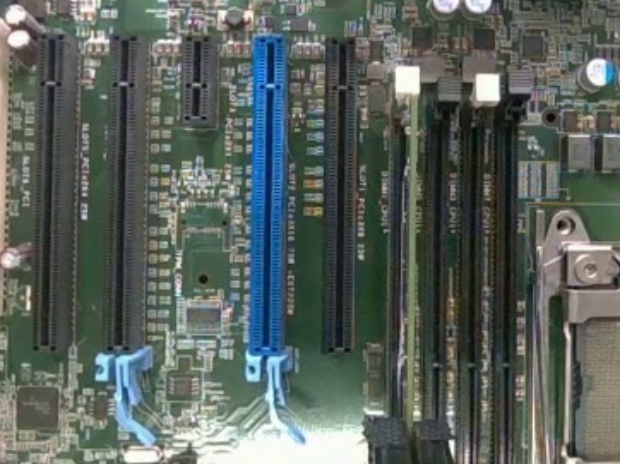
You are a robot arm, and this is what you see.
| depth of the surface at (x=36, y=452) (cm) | 20.9 |
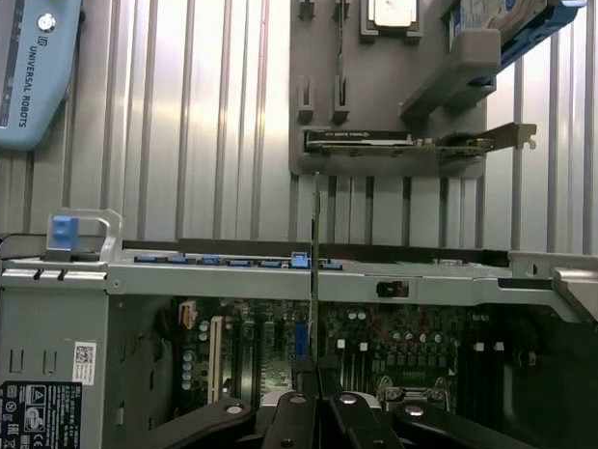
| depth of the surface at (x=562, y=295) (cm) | 24.8 |
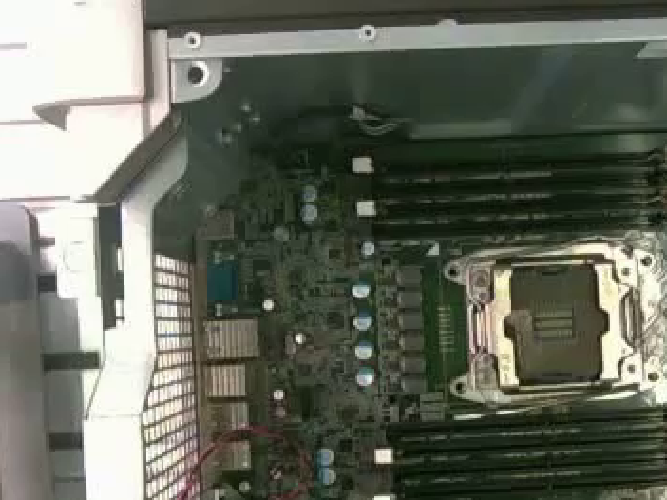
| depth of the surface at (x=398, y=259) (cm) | 36.0 |
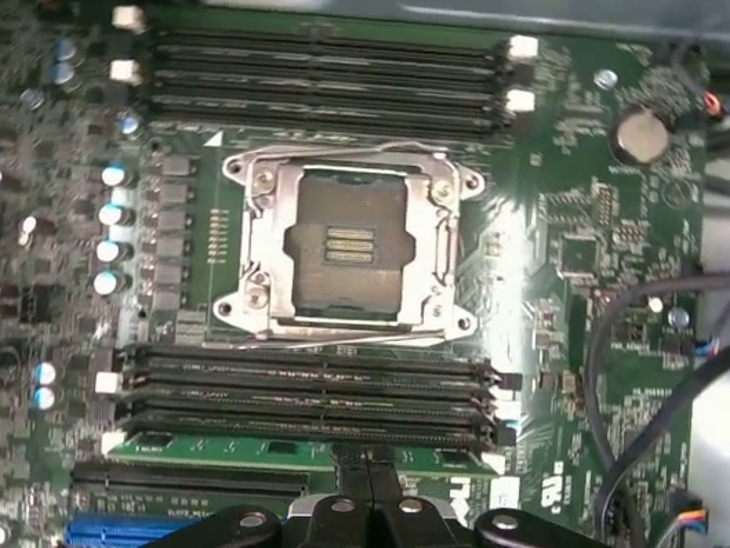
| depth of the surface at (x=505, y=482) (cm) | 22.2 |
